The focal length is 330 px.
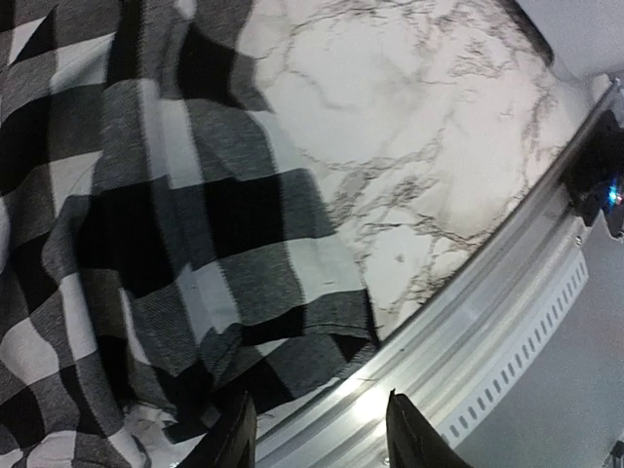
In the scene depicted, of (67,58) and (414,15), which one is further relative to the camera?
(414,15)

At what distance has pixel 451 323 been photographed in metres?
0.22

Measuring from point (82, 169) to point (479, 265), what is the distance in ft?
0.89

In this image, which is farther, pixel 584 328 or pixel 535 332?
pixel 584 328

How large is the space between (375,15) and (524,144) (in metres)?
0.17

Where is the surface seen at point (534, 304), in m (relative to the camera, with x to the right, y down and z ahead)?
(0.191, 0.057, 0.244)

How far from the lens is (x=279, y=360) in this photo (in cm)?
17.9

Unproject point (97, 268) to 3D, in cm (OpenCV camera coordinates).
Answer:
(-11.8, 1.5, 15.0)

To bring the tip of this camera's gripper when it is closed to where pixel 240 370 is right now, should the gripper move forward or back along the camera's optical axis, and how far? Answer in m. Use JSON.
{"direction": "forward", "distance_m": 0.079}

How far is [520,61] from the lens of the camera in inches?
9.89

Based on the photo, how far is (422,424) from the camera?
7.1cm

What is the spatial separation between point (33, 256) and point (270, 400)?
164 millimetres

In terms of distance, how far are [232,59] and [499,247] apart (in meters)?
0.23

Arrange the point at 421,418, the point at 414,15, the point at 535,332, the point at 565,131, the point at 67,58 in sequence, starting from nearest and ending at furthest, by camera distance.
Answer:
the point at 421,418, the point at 67,58, the point at 414,15, the point at 535,332, the point at 565,131

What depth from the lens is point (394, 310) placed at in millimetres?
205

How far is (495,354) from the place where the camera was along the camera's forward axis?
231 mm

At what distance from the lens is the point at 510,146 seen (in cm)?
23.9

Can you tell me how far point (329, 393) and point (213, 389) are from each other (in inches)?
2.91

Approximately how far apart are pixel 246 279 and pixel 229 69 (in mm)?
124

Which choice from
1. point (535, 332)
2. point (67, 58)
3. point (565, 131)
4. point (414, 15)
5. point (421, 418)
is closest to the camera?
point (421, 418)

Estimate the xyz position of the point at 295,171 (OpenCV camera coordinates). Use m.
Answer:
(-0.013, -0.039, 0.184)

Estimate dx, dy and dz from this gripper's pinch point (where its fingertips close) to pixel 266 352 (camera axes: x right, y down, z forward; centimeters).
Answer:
(-3.0, 1.0, 8.4)

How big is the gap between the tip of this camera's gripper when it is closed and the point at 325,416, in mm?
118

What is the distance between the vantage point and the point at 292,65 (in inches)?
7.58

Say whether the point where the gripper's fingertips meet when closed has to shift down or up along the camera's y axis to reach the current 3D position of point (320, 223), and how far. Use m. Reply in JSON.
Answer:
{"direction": "up", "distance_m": 0.063}

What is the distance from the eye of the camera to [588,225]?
0.27 metres

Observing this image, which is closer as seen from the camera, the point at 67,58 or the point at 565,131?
the point at 67,58
